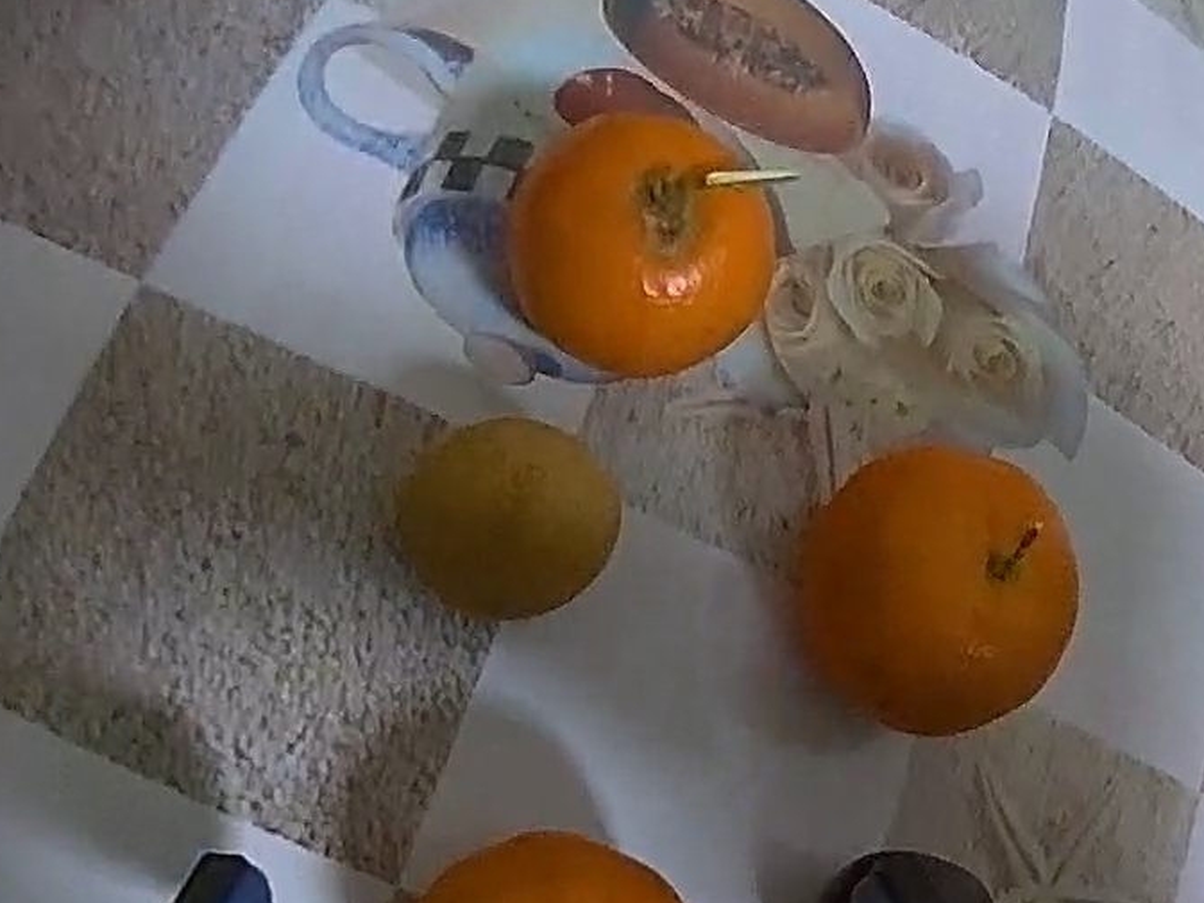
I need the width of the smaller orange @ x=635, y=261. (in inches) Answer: 1.4 inches
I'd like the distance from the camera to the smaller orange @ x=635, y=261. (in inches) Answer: 5.3 inches
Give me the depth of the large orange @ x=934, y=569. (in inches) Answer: 5.3 inches
